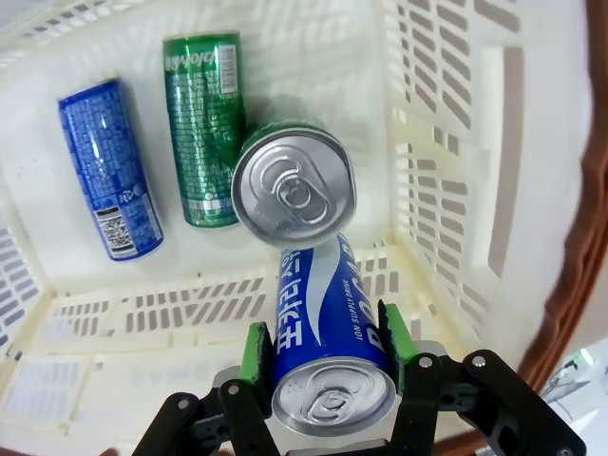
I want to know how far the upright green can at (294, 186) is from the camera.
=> 13.6 centimetres.
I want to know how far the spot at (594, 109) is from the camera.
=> 6.4 centimetres.
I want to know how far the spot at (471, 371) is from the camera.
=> 9.5 centimetres.
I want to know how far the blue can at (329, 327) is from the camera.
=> 12.5 centimetres.
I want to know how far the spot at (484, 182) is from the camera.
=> 14.2 centimetres.
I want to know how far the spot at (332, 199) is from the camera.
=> 14.0 centimetres.
